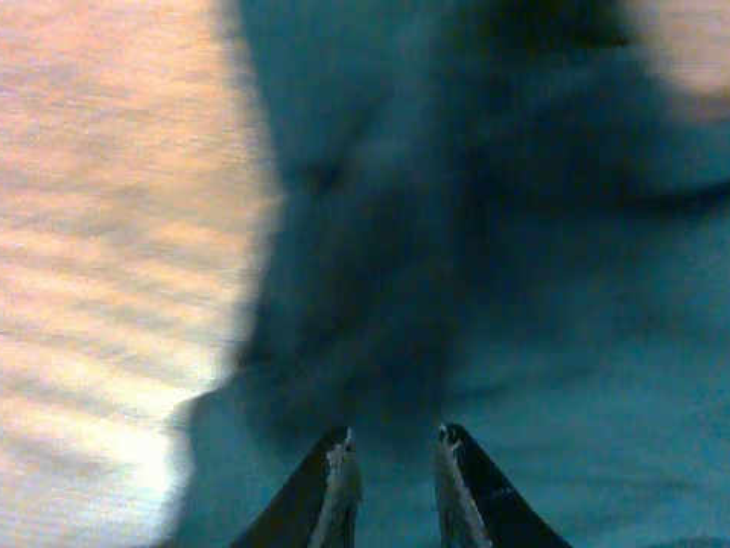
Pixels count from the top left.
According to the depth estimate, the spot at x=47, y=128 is fourteen centimetres from the camera.
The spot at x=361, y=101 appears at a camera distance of thirteen centimetres.
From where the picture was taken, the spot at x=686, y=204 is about twelve centimetres away.
